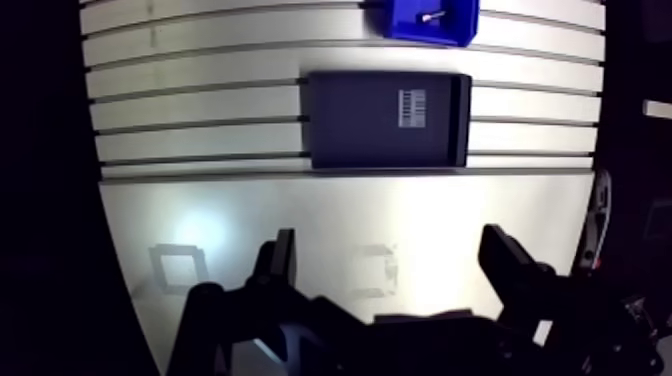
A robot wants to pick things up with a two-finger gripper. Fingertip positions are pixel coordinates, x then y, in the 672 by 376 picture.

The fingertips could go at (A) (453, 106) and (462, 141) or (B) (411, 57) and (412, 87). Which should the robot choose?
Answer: B

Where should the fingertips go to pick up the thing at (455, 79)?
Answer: [[435, 103], [481, 102]]

